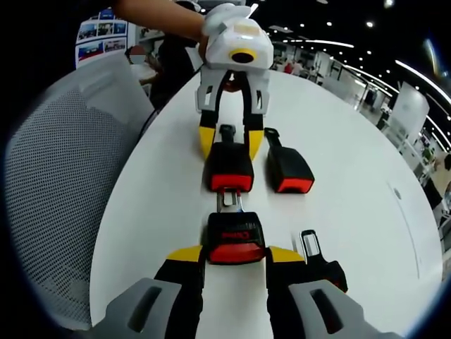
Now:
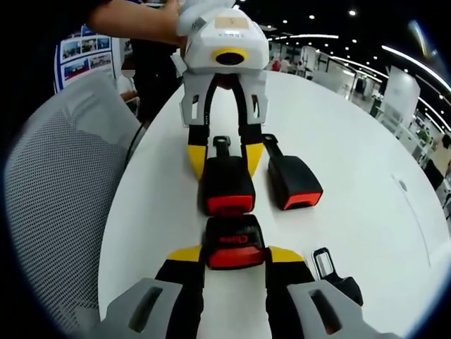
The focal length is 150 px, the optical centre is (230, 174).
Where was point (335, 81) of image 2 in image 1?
[346, 90]
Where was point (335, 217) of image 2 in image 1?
[325, 207]
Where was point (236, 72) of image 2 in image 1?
[245, 70]
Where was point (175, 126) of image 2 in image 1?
[187, 112]
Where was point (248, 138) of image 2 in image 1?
[251, 126]
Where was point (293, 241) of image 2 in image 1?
[284, 221]
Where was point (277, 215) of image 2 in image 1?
[271, 196]
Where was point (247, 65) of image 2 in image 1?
[255, 64]
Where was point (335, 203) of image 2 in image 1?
[326, 194]
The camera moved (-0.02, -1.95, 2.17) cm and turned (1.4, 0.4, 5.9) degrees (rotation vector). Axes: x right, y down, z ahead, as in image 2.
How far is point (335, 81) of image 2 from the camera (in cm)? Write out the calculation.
Same point in image 1: (346, 90)
Lens distortion: too large to triangulate
Depth by eye ≈ 96.6 cm
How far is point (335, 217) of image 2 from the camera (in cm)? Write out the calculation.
Same point in image 1: (325, 207)
Lens distortion: too large to triangulate
Depth by eye ≈ 15.2 cm
